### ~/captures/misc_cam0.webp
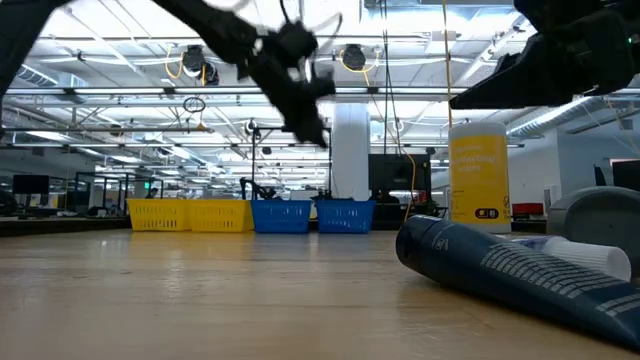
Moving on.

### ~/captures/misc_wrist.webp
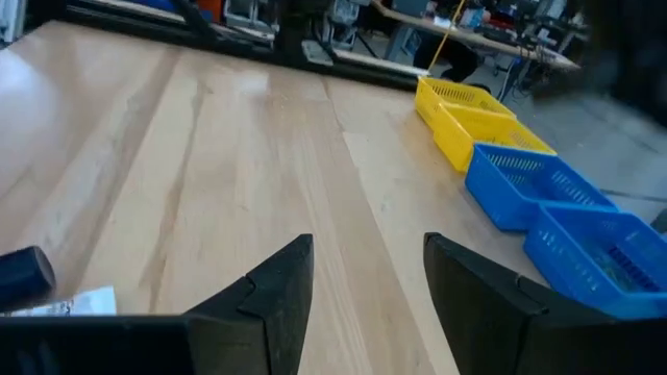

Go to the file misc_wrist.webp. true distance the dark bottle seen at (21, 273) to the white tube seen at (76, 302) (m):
0.032
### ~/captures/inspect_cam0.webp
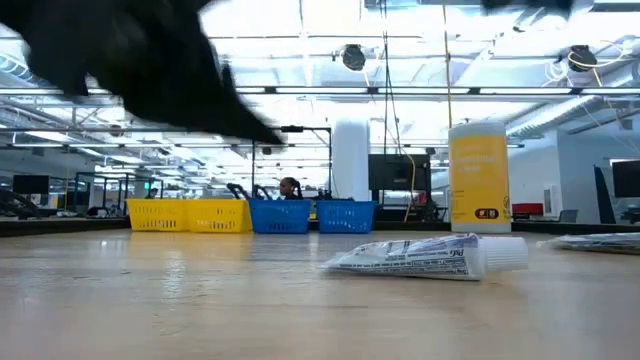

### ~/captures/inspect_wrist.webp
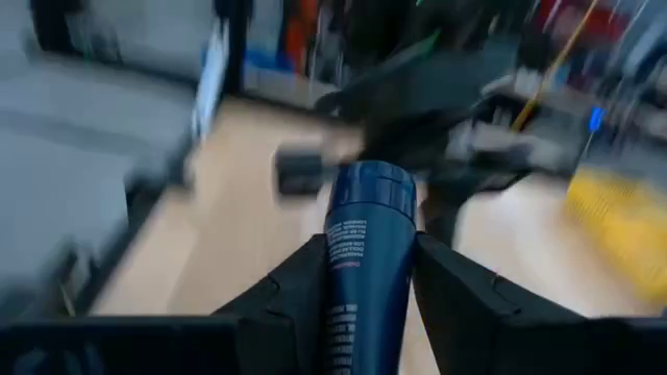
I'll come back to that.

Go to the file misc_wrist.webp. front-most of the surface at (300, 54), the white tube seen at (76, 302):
white tube seen at (76, 302)
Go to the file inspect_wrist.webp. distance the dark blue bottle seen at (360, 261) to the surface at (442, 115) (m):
0.128
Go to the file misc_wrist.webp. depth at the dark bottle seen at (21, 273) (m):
0.186
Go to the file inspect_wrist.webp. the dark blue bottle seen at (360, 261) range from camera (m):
0.089
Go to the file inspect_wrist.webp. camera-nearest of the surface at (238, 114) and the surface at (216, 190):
surface at (216, 190)
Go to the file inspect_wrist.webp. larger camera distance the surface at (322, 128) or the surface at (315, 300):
surface at (322, 128)
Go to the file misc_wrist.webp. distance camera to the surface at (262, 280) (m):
0.071
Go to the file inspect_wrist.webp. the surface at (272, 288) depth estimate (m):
0.068
